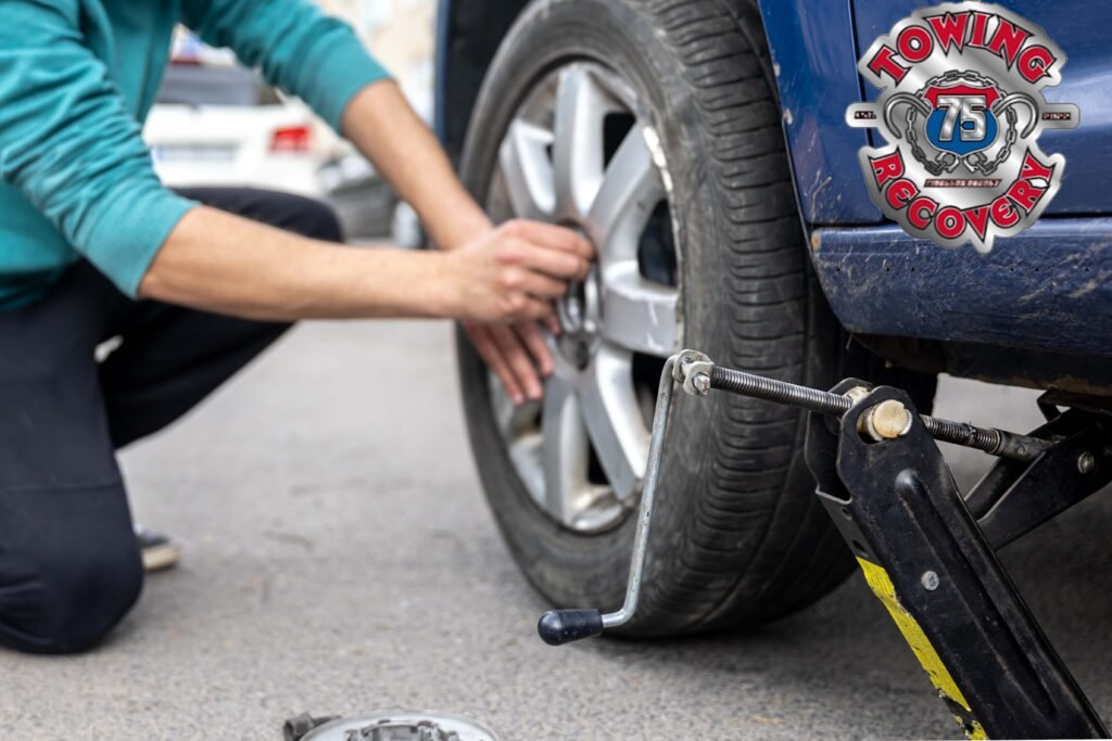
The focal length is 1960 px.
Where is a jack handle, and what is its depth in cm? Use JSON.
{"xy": [606, 621], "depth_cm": 136.4}
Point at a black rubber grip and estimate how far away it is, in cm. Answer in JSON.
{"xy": [568, 626], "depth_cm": 134.0}
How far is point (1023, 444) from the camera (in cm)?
141.1
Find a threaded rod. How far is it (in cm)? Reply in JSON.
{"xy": [844, 403], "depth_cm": 132.6}
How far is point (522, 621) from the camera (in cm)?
187.9
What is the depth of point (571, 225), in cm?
181.4
